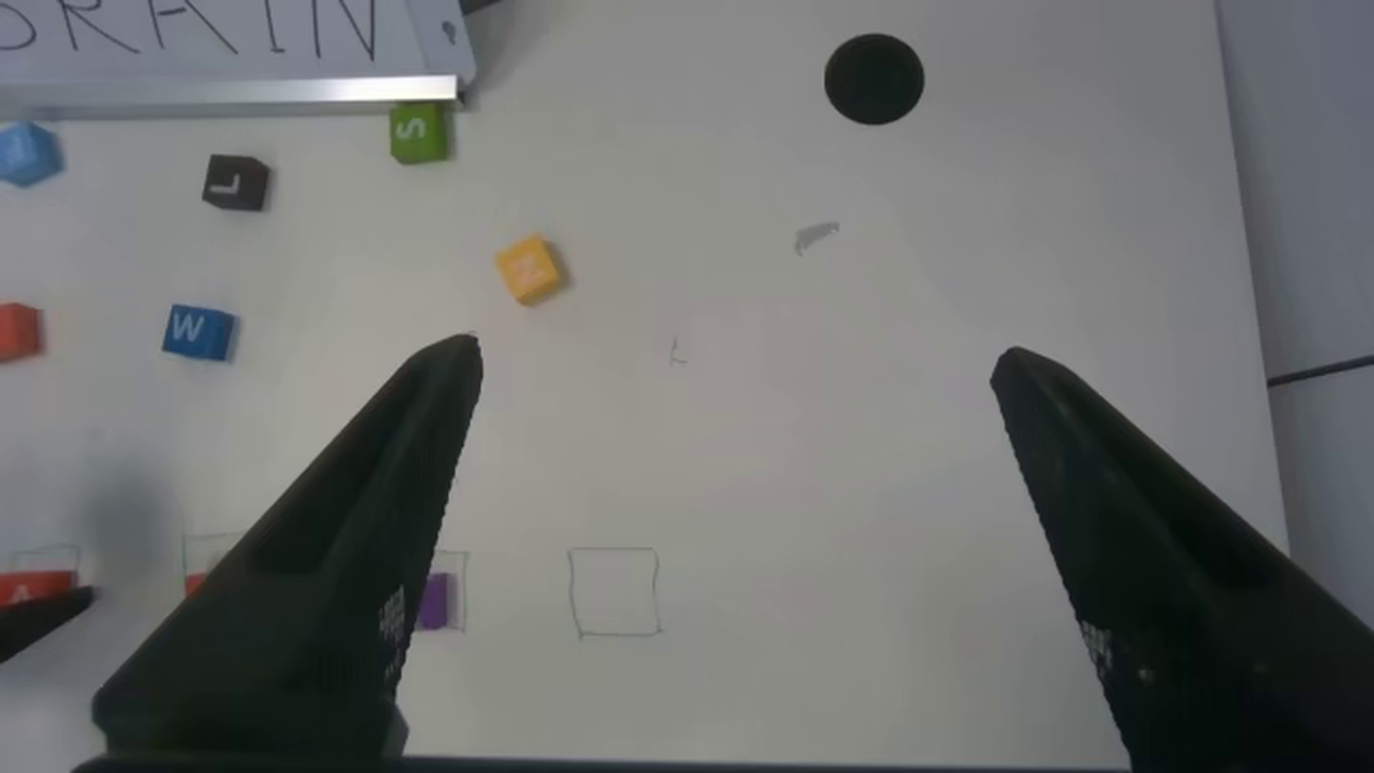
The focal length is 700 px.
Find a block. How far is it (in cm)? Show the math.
Location: (237, 174)
Edge pixels: (233, 210), (238, 158)
Apparent span = √((238 - 233)² + (210 - 158)²) = 52 px
Real span ≈ 3.1 cm
Distance = focal length × real span / apparent span = 700 × 3.1 / 52 = 41.7 cm
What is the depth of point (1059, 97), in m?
0.41
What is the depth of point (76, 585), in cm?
41.2
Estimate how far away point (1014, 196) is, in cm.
40.1
